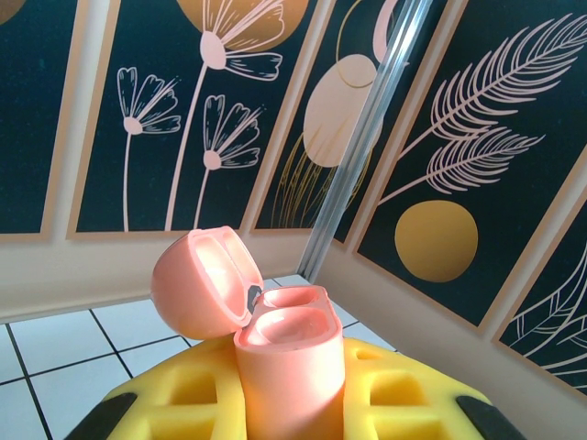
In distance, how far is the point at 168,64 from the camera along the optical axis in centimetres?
49.4

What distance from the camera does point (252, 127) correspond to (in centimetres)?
64.8

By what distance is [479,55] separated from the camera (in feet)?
2.350

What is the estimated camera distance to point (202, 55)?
0.522 metres

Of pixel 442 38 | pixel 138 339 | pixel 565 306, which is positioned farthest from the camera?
pixel 442 38

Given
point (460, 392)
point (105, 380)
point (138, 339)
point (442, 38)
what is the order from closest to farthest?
point (460, 392), point (105, 380), point (138, 339), point (442, 38)

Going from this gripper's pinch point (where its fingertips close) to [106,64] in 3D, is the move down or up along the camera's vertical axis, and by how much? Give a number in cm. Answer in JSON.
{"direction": "up", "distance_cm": 22.8}

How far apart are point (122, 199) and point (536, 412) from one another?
0.801 meters

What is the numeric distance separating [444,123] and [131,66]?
1.992ft

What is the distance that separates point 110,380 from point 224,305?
0.459 m

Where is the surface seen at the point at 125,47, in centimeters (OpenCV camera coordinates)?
(-20.7, -21.8, 44.7)

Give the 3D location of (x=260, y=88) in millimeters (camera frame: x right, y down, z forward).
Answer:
(-54, -229, 620)

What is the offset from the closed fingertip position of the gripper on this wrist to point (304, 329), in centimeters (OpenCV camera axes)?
(0.1, -1.1, -1.5)

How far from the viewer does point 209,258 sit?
81 mm

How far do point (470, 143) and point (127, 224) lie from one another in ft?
2.161

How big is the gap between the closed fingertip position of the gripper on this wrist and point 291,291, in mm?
16

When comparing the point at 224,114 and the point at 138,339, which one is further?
the point at 224,114

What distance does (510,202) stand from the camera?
68.5cm

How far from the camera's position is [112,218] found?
53.8 cm

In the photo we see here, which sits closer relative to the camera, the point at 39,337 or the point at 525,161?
the point at 39,337

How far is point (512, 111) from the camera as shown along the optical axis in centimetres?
68.1

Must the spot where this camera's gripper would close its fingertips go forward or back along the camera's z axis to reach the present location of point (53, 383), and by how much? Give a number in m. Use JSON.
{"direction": "forward", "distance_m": 0.316}

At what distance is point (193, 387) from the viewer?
0.067m

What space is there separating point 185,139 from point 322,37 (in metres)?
0.323

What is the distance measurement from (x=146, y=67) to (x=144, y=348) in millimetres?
385

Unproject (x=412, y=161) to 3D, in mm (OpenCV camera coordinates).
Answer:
(269, -135, 809)

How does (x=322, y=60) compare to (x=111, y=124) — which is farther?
(x=322, y=60)
